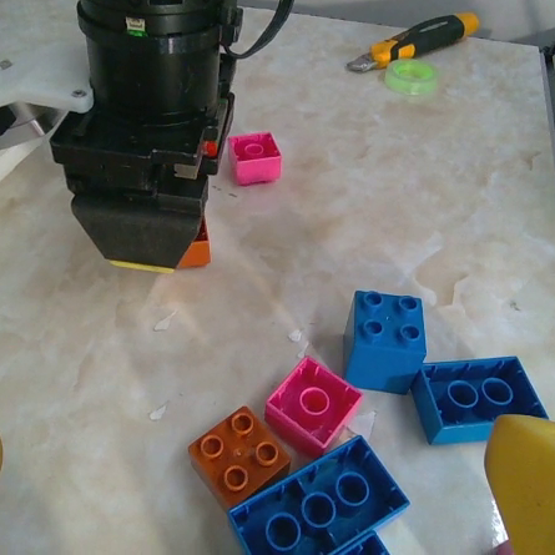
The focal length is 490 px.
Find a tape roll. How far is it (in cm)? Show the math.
Position in the image: (412, 75)
Endpoints: (384, 77), (435, 77)
Apparent size = 435 - 384 = 51 px
Real size ≈ 4.5 cm
Distance from the camera = focal length × real size / apparent size = 490 × 4.5 / 51 = 43.2 cm
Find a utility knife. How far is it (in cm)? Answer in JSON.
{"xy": [422, 41], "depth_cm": 46.9}
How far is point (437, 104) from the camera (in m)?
0.423
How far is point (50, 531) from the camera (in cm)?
20.2
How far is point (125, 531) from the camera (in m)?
0.202
